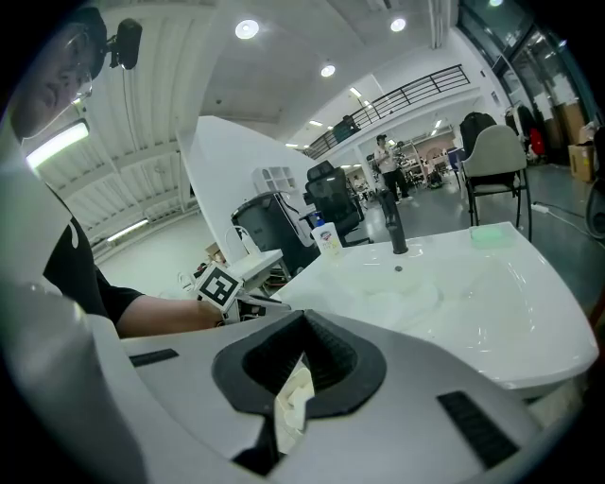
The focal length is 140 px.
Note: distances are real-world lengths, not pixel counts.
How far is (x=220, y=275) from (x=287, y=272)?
0.920 metres

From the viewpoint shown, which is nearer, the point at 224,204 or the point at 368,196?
the point at 224,204

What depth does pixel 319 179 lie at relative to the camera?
1676 mm

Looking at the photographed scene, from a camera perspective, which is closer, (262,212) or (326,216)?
(262,212)

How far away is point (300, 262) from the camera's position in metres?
1.666

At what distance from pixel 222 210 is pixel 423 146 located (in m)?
6.494

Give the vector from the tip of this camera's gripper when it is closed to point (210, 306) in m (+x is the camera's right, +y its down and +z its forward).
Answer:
(-0.177, 0.077, 0.127)

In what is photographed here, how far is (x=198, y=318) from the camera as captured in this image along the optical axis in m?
0.219

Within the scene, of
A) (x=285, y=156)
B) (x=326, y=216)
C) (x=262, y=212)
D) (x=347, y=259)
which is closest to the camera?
(x=347, y=259)

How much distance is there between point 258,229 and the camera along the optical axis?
4.890 ft

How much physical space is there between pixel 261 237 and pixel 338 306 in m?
1.322

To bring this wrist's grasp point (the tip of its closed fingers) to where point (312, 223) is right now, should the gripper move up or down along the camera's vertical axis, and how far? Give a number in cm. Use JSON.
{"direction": "up", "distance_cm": 24.9}

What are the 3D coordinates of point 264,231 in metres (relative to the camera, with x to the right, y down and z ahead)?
(-0.431, -0.099, 1.479)

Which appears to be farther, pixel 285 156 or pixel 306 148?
pixel 306 148

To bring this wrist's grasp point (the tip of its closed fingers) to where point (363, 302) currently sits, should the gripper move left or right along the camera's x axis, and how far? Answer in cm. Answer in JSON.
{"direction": "right", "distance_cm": 14.1}

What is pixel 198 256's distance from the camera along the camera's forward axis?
152.84 inches

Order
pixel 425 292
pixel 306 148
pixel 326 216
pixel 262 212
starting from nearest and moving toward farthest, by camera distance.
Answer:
pixel 425 292, pixel 262 212, pixel 326 216, pixel 306 148

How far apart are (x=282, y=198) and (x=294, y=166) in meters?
2.581

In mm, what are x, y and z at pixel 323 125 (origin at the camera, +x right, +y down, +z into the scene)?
(874, -5309, 5486)

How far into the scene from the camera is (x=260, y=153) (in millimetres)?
3040

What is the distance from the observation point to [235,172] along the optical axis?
8.358ft

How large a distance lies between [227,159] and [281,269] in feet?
8.668

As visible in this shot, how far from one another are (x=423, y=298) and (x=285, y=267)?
98.3 centimetres

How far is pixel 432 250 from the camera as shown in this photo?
318 millimetres

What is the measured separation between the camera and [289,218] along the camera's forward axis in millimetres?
1665

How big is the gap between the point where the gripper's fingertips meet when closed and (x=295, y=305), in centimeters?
30.6

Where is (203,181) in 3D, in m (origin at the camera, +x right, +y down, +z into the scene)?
(-1.236, -0.716, 1.459)
